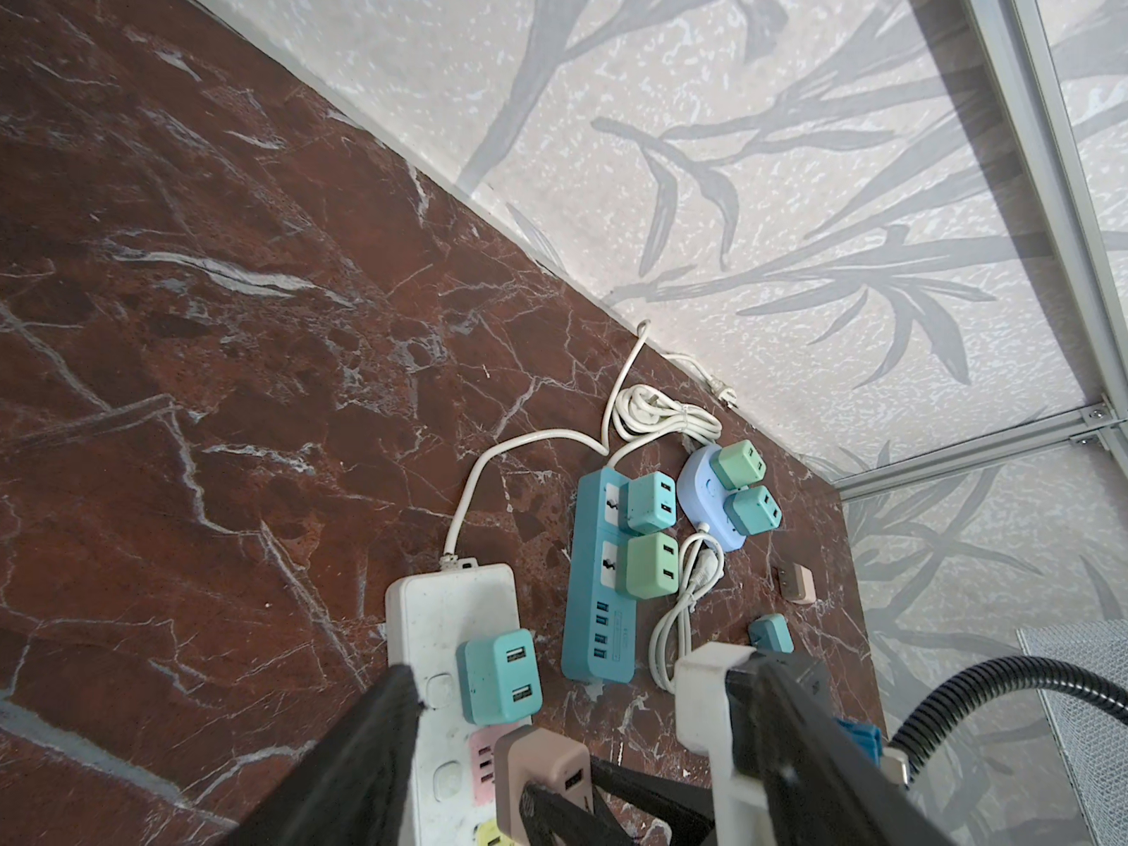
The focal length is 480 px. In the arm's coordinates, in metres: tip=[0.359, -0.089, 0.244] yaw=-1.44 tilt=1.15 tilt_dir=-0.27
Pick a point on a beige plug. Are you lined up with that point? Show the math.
Beige plug: pixel (539, 756)
Going straight down, the gripper lands at: (278, 713)
Offset right in the image: about 0.094 m
Offset up in the image: about -0.017 m
Image right, in the arm's axes = (cos(yaw), sin(yaw)) = (cos(-1.44), sin(-1.44)) = (0.130, -0.991)
Image up, in the arm's axes = (-sin(yaw), cos(yaw)) = (0.991, 0.130)
Move = offset right * image right + offset up * image up = 0.094 * (0.130, -0.991) + (-0.017) * (0.991, 0.130) = (-0.005, -0.095) m
Target = tip + move = (0.359, -0.089) + (-0.005, -0.095) = (0.354, -0.184) m
Distance to move = sqrt((-0.005)^2 + (-0.095)^2) = 0.095 m
Lined up (within 0.02 m)? 0.095 >= 0.02, so no
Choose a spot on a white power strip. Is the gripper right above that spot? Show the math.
White power strip: pixel (445, 609)
Going straight down, the gripper lands at: (278, 713)
Offset right in the image: about 0.068 m
Offset up in the image: about 0.051 m
Image right, in the arm's axes = (cos(yaw), sin(yaw)) = (cos(-1.44), sin(-1.44)) = (0.130, -0.991)
Image up, in the arm's axes = (-sin(yaw), cos(yaw)) = (0.991, 0.130)
Move = offset right * image right + offset up * image up = 0.068 * (0.130, -0.991) + 0.051 * (0.991, 0.130) = (0.059, -0.061) m
Target = tip + move = (0.359, -0.089) + (0.059, -0.061) = (0.418, -0.150) m
Distance to move = sqrt(0.059^2 + (-0.061)^2) = 0.085 m
Lined up (within 0.02 m)? 0.085 >= 0.02, so no
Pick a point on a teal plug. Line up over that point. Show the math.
Teal plug: pixel (497, 662)
Going straight down, the gripper lands at: (278, 713)
Offset right in the image: about 0.079 m
Offset up in the image: about 0.021 m
Image right, in the arm's axes = (cos(yaw), sin(yaw)) = (cos(-1.44), sin(-1.44)) = (0.130, -0.991)
Image up, in the arm's axes = (-sin(yaw), cos(yaw)) = (0.991, 0.130)
Move = offset right * image right + offset up * image up = 0.079 * (0.130, -0.991) + 0.021 * (0.991, 0.130) = (0.031, -0.076) m
Target = tip + move = (0.359, -0.089) + (0.031, -0.076) = (0.390, -0.165) m
Distance to move = sqrt(0.031^2 + (-0.076)^2) = 0.082 m
Lined up already (within 0.02 m)? 0.082 >= 0.02, so no
